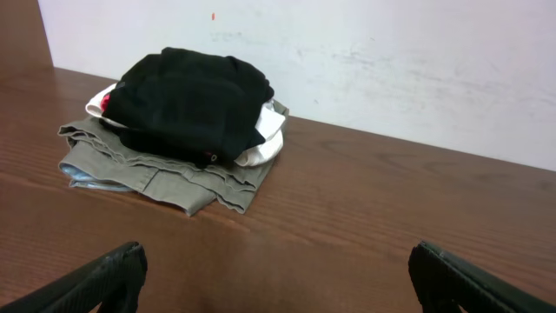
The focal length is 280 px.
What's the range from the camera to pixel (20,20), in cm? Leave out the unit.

53.8

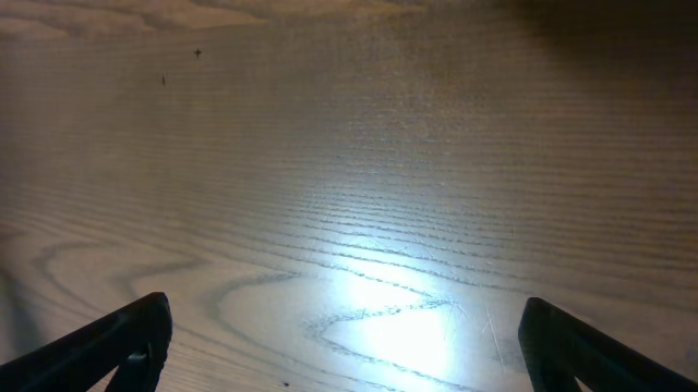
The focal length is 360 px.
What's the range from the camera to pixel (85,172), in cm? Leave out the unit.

31.4

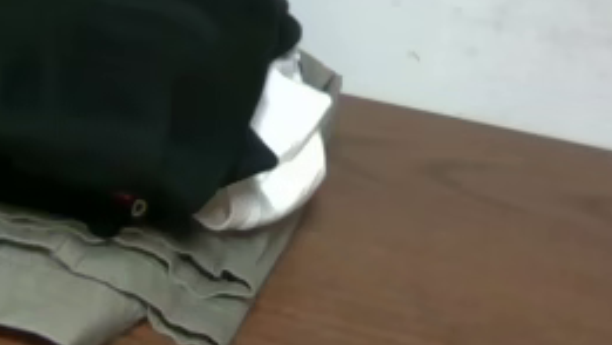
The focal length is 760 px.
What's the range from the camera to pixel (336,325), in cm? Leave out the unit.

37.1

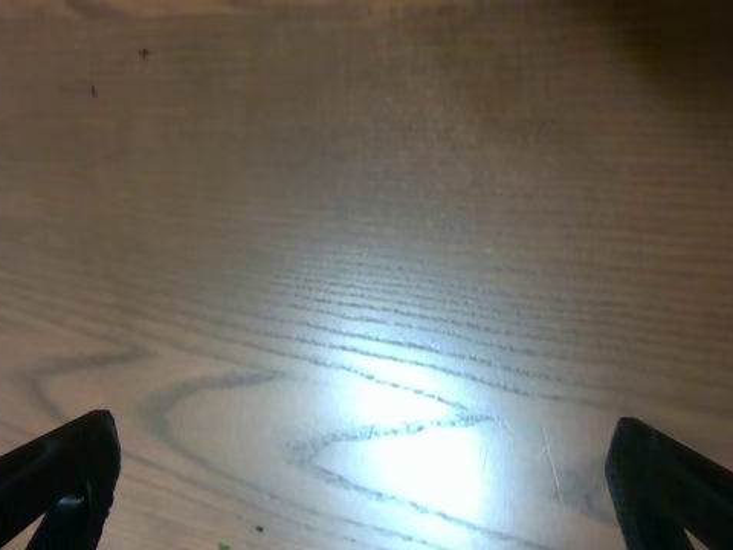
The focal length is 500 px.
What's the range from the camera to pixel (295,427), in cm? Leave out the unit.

26.9

